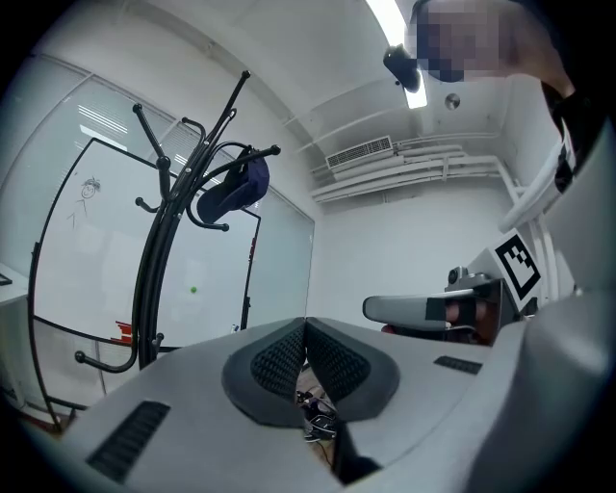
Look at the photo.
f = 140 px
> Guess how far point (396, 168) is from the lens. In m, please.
1.623 metres
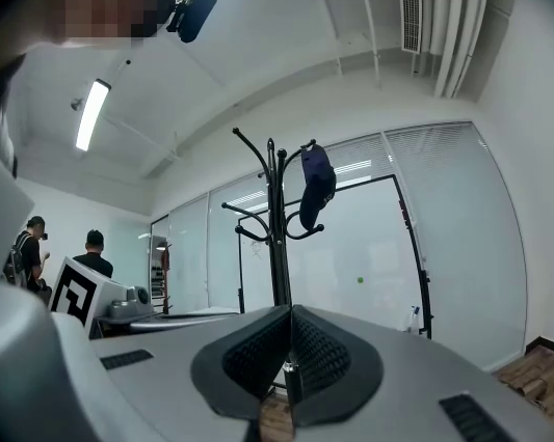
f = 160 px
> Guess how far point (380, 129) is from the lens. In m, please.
1.250 metres
